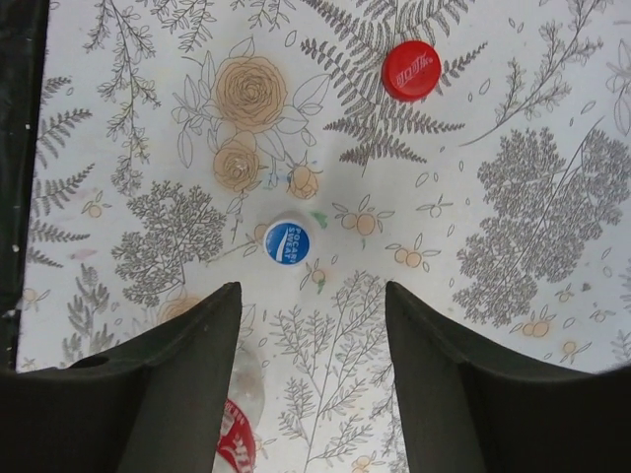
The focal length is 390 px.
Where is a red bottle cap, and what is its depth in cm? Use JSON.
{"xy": [410, 74], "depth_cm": 19.9}
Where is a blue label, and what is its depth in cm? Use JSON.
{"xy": [288, 243], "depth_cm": 21.8}
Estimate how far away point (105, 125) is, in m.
0.22
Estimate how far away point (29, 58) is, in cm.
21.4
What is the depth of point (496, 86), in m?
0.21
